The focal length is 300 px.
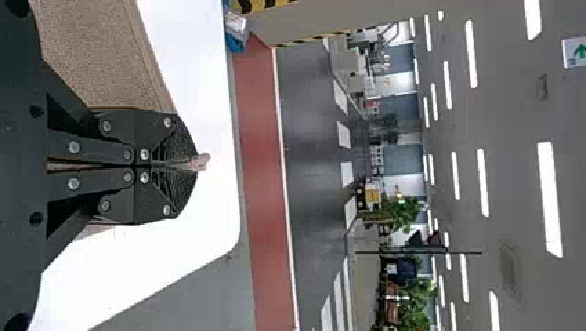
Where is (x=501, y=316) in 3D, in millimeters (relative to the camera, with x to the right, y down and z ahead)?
(3595, 2698, 5251)

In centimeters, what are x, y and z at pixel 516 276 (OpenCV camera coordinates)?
(324.6, 167.2, 441.1)

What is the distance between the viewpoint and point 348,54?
6.956 metres

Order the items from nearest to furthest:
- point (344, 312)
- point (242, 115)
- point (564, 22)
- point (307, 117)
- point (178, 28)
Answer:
point (178, 28)
point (242, 115)
point (564, 22)
point (307, 117)
point (344, 312)

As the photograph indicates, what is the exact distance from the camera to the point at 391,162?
48.858 feet

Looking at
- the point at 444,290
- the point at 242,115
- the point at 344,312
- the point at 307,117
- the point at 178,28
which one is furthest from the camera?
the point at 444,290

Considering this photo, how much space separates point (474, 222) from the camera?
6.491 m

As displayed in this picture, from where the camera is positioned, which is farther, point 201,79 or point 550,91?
point 550,91

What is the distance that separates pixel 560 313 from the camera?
333.1 cm

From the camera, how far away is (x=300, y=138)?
3.770 m

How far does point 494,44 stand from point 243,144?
4396 mm

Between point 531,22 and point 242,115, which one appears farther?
point 531,22

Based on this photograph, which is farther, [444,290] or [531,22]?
[444,290]

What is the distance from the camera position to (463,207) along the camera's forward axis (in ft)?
24.416

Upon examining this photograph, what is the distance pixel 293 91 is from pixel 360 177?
678.2cm

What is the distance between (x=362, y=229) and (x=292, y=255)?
231.02 inches

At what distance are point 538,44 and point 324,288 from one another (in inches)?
155.08

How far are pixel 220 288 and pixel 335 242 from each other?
3.735 metres

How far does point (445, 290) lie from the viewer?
10.780 m

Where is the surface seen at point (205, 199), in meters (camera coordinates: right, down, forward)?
(-0.120, 0.046, 0.391)

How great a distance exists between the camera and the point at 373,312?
9520mm

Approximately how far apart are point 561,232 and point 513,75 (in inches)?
81.66

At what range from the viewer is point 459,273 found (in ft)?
27.168
